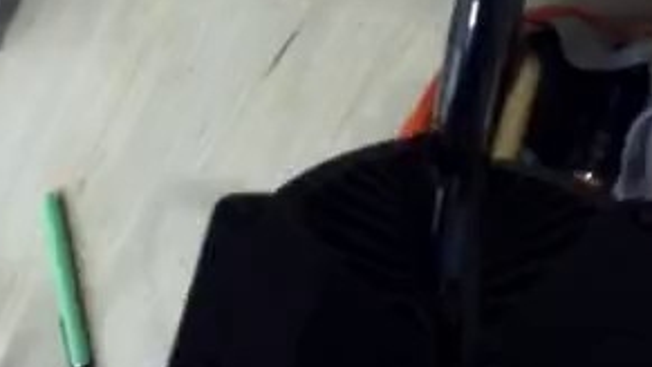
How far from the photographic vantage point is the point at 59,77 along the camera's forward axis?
0.460 metres

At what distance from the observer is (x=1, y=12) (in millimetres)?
448

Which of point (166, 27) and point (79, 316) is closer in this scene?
point (166, 27)

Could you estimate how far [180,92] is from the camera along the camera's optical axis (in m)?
0.416

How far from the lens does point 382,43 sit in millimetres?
339

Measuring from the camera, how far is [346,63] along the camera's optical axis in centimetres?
35.4

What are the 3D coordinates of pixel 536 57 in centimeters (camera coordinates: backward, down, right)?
(-25.9, -4.1, 6.8)

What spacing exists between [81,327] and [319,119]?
0.240m

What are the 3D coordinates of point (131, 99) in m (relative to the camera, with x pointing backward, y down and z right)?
(-0.437, -0.044, -0.099)

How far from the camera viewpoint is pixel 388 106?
0.350 metres

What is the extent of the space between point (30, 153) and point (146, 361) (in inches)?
5.48

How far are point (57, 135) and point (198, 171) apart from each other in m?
0.101

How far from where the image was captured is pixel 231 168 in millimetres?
416

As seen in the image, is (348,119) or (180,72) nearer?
(348,119)

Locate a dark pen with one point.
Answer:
[471, 81]

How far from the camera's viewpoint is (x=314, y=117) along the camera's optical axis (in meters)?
0.375

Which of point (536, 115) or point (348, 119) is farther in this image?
point (348, 119)

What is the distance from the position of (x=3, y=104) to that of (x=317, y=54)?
22.5cm
